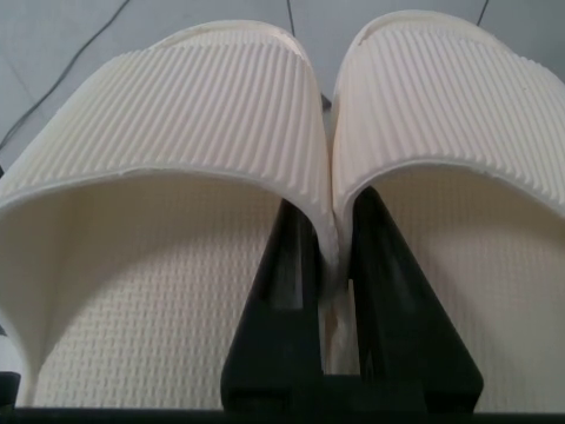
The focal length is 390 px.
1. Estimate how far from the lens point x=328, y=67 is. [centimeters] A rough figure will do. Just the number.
40
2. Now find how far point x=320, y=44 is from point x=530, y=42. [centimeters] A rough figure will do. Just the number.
19
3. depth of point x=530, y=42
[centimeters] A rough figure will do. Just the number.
31
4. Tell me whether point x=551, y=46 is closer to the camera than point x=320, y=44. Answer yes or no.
yes
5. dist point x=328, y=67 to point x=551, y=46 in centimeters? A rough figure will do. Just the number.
20
